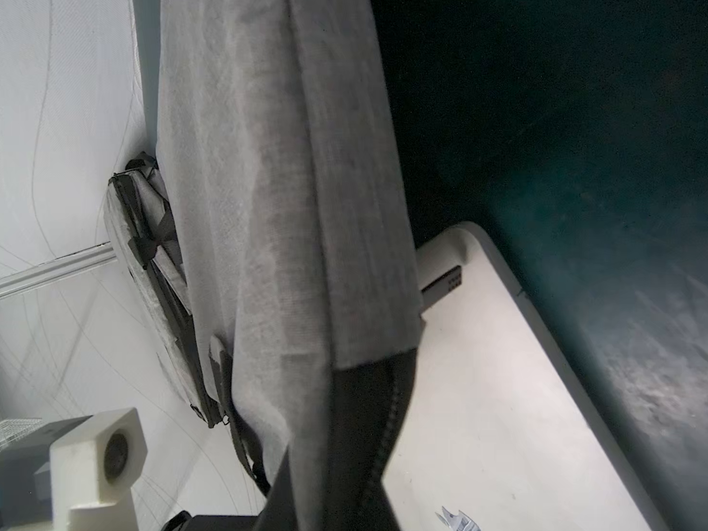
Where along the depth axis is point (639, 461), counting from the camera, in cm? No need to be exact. 13 cm
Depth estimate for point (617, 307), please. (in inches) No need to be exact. 5 in
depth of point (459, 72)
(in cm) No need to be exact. 12 cm
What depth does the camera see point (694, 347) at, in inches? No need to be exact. 4 in
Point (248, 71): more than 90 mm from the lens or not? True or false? False
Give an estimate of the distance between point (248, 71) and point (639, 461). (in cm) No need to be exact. 17 cm
